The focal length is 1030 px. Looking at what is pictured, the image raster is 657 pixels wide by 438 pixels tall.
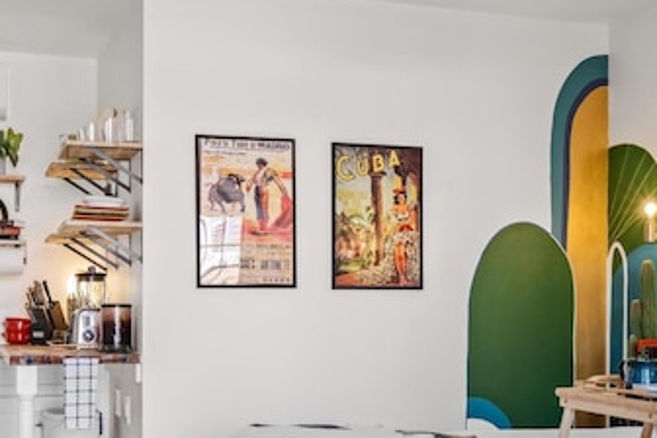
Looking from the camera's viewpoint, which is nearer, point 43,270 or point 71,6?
point 71,6

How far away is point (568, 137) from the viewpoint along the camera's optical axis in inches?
208

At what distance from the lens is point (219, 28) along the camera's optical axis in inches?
184

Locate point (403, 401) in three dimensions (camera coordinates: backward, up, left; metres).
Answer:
(-4.87, -0.87, -0.36)

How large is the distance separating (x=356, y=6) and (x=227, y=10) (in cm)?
63

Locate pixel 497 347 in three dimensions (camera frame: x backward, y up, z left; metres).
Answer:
(-5.08, -0.63, -0.84)

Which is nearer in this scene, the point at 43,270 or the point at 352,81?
the point at 352,81

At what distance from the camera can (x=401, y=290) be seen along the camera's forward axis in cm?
491

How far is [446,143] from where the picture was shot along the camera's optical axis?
5041mm

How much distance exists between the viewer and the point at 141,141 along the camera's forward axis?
4.58 m

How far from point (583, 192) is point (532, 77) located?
0.64m

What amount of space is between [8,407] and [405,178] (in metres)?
2.38

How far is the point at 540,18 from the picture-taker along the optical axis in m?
5.22

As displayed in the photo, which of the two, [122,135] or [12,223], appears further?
[12,223]

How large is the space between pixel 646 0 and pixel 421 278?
1692 mm

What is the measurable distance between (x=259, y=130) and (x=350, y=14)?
719 mm

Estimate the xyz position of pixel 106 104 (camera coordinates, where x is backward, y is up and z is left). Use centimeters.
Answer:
(-574, 63, 122)

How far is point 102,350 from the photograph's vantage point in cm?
460

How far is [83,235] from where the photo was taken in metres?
4.98

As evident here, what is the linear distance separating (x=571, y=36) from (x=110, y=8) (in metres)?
2.31

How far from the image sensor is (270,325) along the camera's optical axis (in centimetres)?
468
